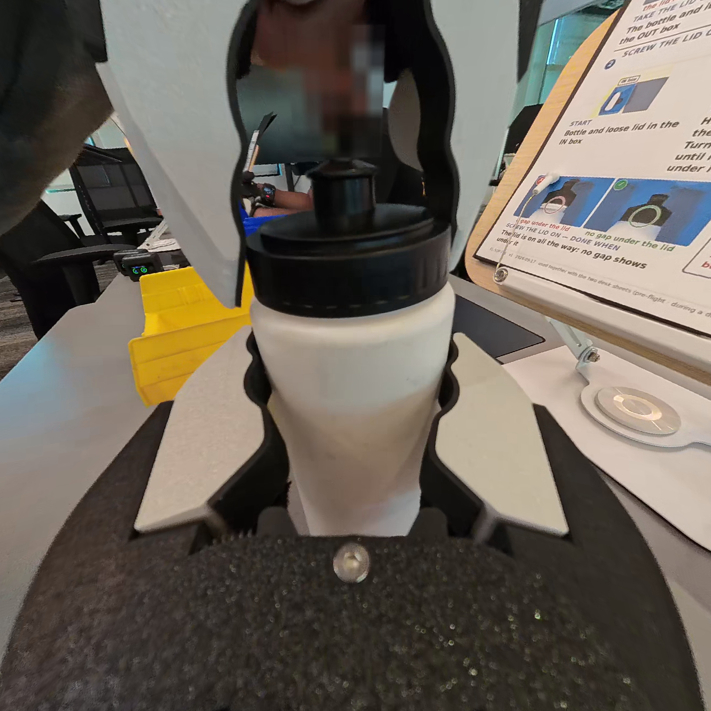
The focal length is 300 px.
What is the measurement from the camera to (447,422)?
80 millimetres

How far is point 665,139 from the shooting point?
0.637 ft

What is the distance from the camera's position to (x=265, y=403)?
10.7 cm

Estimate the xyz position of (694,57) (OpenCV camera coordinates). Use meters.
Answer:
(0.217, -0.191, 0.191)

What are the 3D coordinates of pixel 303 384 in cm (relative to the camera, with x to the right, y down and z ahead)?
(-1.6, 0.9, 9.2)

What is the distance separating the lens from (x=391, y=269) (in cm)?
7.5

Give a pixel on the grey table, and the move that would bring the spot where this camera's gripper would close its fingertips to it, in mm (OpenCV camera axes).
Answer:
(57, 384), offset (-379, 48, 237)

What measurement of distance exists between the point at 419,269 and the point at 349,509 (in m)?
0.098

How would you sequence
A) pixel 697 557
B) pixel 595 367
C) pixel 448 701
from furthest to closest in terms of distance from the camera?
pixel 595 367 > pixel 697 557 > pixel 448 701

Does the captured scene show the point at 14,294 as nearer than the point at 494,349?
No

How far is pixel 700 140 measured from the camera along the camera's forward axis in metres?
0.181

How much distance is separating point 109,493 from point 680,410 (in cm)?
42.1

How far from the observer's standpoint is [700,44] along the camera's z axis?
0.623 ft

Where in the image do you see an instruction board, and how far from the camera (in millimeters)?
(615, 173), 214 millimeters

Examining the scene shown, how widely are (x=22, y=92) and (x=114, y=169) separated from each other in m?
2.953

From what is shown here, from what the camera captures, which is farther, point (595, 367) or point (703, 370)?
point (595, 367)

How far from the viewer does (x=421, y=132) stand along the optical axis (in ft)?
0.311

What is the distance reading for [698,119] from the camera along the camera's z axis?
184 millimetres

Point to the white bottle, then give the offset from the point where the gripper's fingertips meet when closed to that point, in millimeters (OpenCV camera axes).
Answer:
[352, 384], offset (0, 19, -55)

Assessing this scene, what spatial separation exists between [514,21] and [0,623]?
1.207 ft

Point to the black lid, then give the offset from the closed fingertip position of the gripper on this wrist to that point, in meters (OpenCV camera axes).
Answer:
(348,269), offset (-0.001, -0.011, -0.070)

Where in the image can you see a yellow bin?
(173,327)
